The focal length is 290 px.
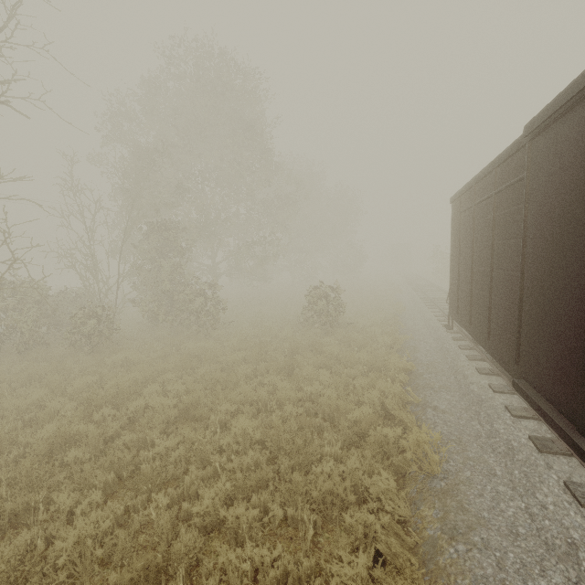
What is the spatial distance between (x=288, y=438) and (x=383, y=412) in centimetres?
259

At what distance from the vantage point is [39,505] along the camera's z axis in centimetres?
464

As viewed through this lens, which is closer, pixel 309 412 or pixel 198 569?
pixel 198 569

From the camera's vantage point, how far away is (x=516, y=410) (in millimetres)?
5641

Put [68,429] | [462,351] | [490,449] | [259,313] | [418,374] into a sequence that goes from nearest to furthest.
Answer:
[490,449] < [68,429] < [418,374] < [462,351] < [259,313]

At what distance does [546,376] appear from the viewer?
3.68m

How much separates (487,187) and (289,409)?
6.21 m

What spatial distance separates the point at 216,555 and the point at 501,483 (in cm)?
405

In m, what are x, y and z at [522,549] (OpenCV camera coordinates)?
(2.54, 2.85, 3.23)

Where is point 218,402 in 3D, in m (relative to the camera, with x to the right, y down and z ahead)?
(-1.80, 2.69, 7.15)

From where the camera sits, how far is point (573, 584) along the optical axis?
2857mm

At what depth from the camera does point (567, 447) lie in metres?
4.52

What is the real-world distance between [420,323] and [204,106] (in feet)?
58.6

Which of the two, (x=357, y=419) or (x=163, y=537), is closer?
(x=163, y=537)

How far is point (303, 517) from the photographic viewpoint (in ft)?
13.6

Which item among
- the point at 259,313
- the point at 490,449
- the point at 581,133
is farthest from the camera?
the point at 259,313

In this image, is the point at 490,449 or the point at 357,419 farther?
the point at 357,419

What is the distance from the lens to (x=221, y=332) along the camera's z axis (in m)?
13.3

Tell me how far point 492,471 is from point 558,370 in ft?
6.70

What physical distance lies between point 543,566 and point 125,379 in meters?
9.07

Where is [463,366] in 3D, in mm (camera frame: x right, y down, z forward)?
(4724, 2053, 8062)

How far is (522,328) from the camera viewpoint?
170 inches

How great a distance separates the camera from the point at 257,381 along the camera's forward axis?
344 inches
